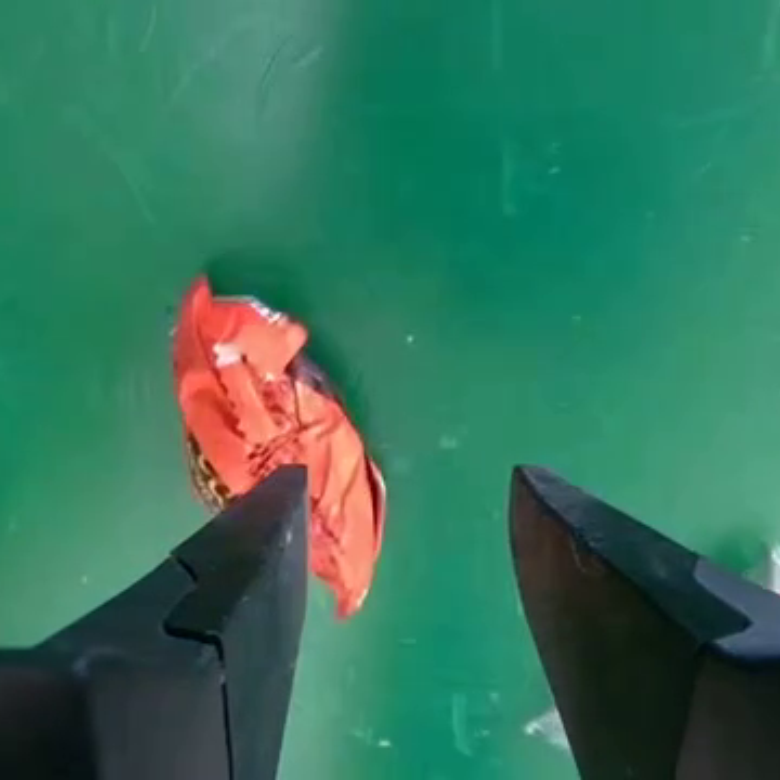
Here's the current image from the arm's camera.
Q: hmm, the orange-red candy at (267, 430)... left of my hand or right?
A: From what I can see, left.
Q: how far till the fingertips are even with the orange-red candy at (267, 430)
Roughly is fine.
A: 1 in ahead.
